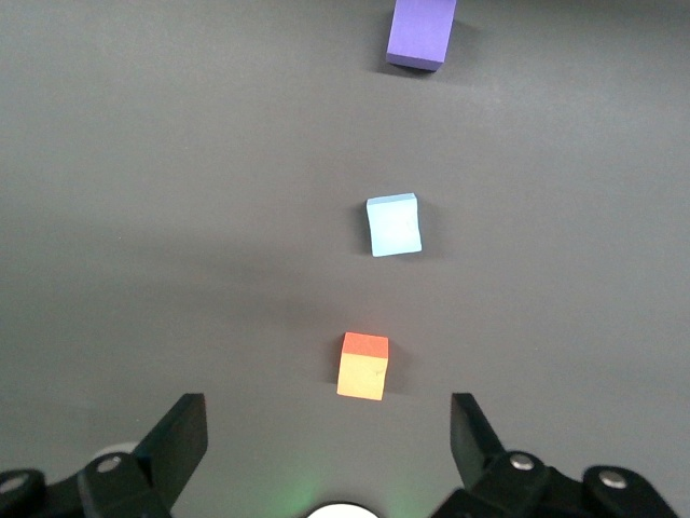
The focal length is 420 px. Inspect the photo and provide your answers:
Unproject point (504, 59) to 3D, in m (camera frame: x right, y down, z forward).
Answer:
(0.183, -0.235, 0.485)

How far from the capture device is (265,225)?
21.95 inches

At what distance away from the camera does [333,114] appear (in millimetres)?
515

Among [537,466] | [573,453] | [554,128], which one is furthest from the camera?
[573,453]

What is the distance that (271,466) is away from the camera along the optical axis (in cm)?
65.9

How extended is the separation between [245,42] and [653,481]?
0.836m

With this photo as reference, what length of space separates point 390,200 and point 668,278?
379 mm

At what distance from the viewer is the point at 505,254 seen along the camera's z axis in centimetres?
54.4

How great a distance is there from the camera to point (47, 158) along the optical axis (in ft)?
1.823

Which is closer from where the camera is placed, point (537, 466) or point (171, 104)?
point (537, 466)

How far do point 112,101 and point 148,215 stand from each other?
0.489 feet

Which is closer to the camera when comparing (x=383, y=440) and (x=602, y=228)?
(x=602, y=228)

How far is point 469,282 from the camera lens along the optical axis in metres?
0.558

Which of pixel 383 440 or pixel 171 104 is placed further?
pixel 383 440

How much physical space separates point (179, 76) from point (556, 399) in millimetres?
670

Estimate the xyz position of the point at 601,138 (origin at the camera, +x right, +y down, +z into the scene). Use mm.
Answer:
(306, -147, 499)

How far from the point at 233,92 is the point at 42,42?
248 mm

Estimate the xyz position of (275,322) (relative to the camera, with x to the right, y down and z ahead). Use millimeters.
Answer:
(-103, 87, 593)

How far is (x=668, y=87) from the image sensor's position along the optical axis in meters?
0.480

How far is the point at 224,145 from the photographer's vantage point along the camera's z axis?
0.534 metres

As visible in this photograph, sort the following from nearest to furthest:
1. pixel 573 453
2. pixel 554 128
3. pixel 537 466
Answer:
pixel 537 466 < pixel 554 128 < pixel 573 453

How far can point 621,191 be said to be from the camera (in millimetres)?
513

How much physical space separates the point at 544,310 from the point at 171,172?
531mm
